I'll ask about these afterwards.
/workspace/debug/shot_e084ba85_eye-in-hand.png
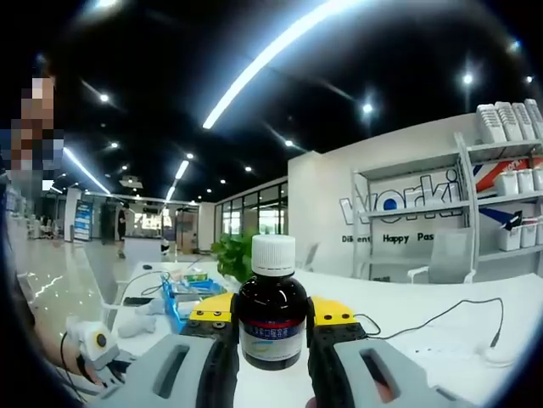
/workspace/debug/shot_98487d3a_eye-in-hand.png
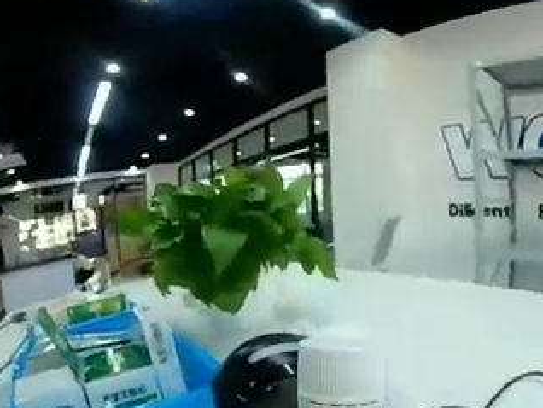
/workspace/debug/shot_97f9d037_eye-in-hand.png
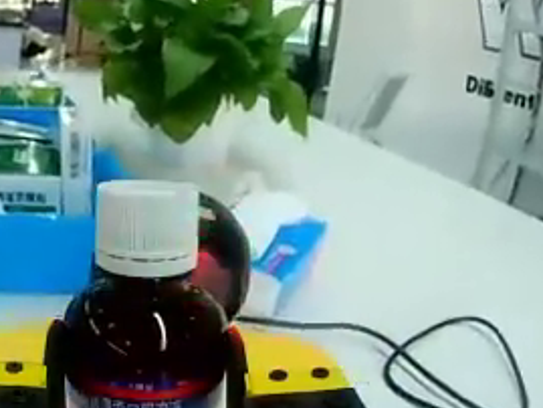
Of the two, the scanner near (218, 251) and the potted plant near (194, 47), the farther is the potted plant.
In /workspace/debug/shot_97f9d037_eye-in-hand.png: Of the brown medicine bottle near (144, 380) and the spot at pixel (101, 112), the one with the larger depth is the spot at pixel (101, 112).
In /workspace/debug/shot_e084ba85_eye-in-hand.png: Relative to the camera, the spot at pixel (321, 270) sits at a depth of 3.03 m.
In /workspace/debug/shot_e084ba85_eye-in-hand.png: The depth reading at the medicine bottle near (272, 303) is 0.09 m.
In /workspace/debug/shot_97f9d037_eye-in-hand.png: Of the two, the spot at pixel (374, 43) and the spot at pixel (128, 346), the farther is the spot at pixel (374, 43).
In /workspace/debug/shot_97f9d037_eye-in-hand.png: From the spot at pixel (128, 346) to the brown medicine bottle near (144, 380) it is 0.01 m.
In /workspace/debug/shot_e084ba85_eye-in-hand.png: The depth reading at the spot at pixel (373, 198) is 2.45 m.
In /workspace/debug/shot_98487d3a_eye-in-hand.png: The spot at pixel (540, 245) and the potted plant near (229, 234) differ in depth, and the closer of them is the potted plant near (229, 234).
